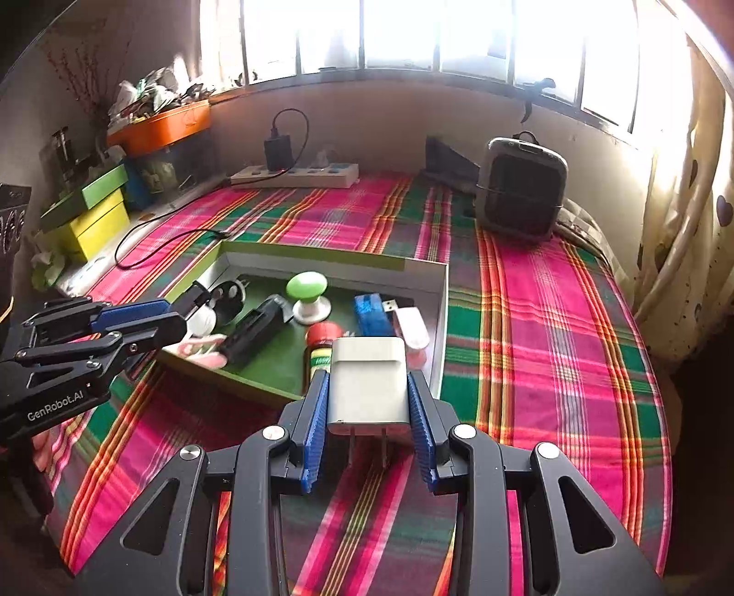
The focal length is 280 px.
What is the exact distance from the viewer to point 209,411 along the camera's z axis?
0.581 feet

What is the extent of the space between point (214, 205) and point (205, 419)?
41.9cm

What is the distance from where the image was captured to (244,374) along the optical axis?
199 mm

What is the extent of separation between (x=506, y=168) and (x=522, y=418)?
285 millimetres

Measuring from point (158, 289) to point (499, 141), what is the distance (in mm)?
463

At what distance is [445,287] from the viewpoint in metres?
0.221

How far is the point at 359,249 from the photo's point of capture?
318 millimetres

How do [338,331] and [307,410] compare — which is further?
[338,331]

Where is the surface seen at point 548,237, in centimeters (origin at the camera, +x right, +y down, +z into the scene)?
(25.2, -9.6, 32.0)

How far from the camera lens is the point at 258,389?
6.13 inches

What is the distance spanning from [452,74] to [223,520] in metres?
0.643

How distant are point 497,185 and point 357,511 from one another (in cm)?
36.6

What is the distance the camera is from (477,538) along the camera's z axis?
0.040 meters

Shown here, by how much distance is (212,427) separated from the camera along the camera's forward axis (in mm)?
169

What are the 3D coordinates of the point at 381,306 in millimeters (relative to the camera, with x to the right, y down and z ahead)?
(13, -1, 226)

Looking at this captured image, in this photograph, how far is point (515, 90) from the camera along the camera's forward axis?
33.3 cm

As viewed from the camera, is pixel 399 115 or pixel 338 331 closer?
pixel 338 331

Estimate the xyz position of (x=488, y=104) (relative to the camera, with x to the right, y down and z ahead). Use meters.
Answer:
(0.219, -0.362, 0.371)

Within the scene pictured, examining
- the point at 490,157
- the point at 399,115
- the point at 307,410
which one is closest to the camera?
the point at 307,410

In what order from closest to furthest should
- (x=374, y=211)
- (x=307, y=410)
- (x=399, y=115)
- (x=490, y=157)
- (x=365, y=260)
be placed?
(x=307, y=410), (x=365, y=260), (x=490, y=157), (x=374, y=211), (x=399, y=115)

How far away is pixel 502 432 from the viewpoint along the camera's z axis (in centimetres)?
16.5

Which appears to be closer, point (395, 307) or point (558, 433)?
point (558, 433)
